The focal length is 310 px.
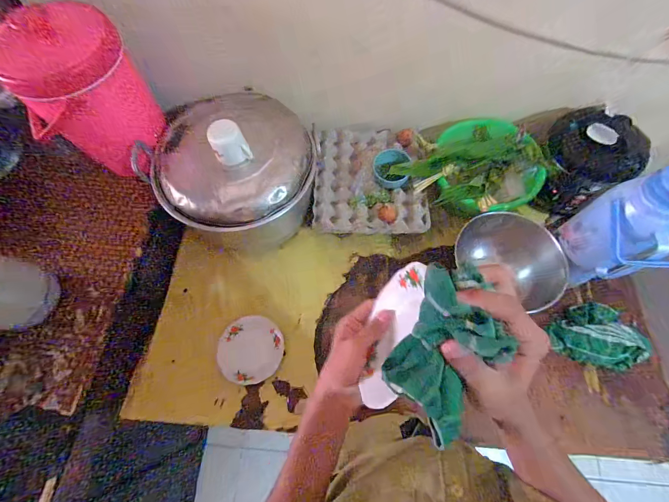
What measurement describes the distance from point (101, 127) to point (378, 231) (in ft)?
2.17

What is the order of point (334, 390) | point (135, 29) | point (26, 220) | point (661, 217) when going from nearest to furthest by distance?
point (334, 390) < point (661, 217) < point (135, 29) < point (26, 220)

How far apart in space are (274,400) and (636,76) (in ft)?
6.58

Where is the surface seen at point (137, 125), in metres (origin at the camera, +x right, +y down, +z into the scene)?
(-0.438, -0.279, 0.697)

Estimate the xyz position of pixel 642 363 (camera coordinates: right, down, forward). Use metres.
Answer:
(0.693, 0.254, 0.702)

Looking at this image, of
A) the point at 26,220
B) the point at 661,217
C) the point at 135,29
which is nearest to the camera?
the point at 661,217

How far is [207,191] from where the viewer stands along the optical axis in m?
0.68

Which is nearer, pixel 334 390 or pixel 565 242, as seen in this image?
pixel 334 390

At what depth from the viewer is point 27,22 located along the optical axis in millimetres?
550

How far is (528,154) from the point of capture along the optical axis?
30.90 inches

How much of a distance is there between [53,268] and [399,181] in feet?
2.76

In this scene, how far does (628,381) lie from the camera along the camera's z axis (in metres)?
0.70

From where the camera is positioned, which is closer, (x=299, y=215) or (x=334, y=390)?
(x=334, y=390)

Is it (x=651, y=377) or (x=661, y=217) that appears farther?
(x=651, y=377)

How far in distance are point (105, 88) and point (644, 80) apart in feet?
6.74

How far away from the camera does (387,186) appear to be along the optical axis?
814 millimetres

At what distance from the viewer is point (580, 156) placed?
0.76 m

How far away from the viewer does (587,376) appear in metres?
0.73

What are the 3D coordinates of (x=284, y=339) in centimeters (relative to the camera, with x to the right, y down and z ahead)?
(-12.3, 22.1, 77.8)

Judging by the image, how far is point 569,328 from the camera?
2.416 ft

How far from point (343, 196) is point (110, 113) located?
550 millimetres

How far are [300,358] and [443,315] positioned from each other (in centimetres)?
61.5

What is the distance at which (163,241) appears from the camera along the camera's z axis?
87.1 cm
